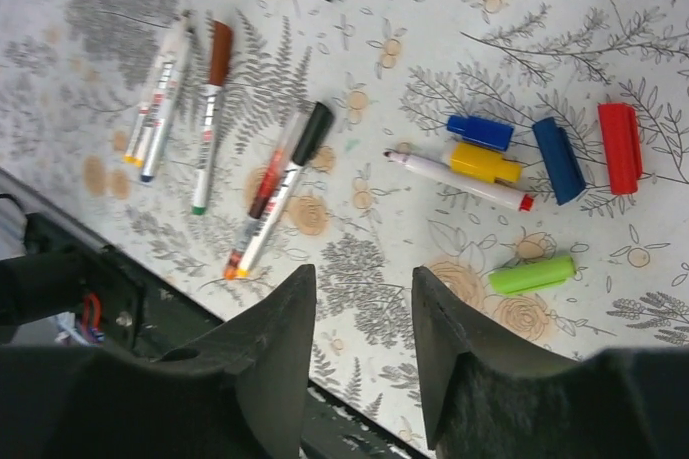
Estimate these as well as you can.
Prompt: Starting at the green cap near (513, 281) in the picture, which direction, left or right, leads horizontally to the red cap near (619, 128)?
Response: Right.

Prompt: Suppose a robot drags the red cap near (619, 128) a little to the right. Relative to the image, is that toward the centre or away from the centre?
Response: Away from the centre.

Prompt: Scanning the image from left to right, is the black cap near (322, 118) passed before the yellow cap near (472, 161)?
Response: Yes.

Prompt: If a marble started at the yellow cap near (472, 161) and rolled straight toward the right edge of the photo, would it cross the photo's centre line?
Response: No.

Prompt: To drag a selection box from the center of the green cap near (513, 281) to the center of the black cap near (322, 118) in top-origin pixel coordinates, would the y displacement be positive or negative?
Response: Negative.

